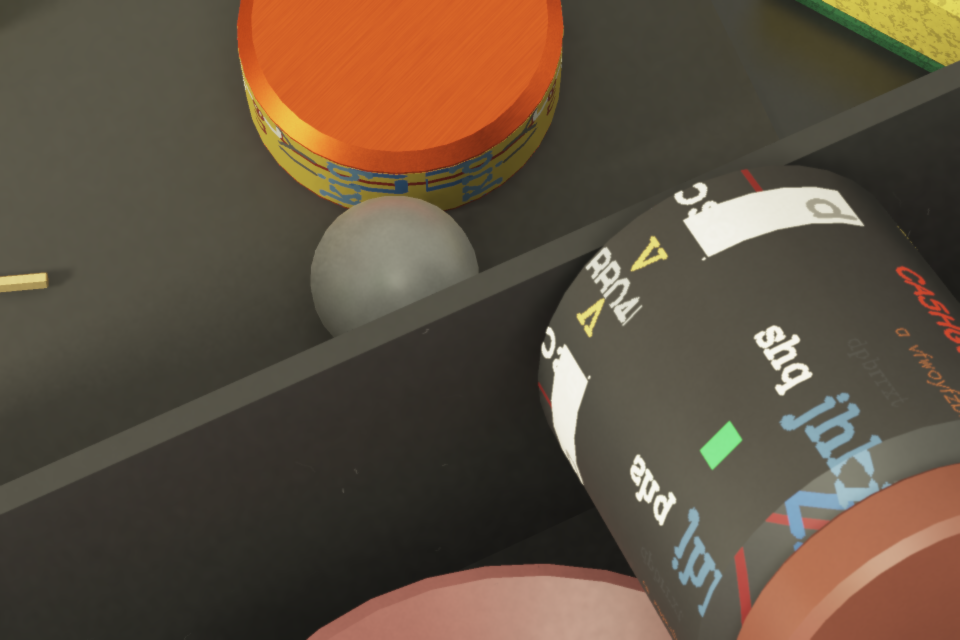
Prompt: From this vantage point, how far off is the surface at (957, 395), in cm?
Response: 45.6

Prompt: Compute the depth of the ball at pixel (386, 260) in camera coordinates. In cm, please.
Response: 64.5

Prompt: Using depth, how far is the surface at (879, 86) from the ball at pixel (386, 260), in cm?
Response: 15.5

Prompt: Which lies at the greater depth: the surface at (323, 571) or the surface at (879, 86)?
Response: surface at (879, 86)

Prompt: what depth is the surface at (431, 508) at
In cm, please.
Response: 60.3

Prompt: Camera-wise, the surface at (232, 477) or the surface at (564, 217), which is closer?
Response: surface at (232, 477)

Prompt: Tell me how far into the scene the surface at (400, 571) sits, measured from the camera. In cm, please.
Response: 63.5

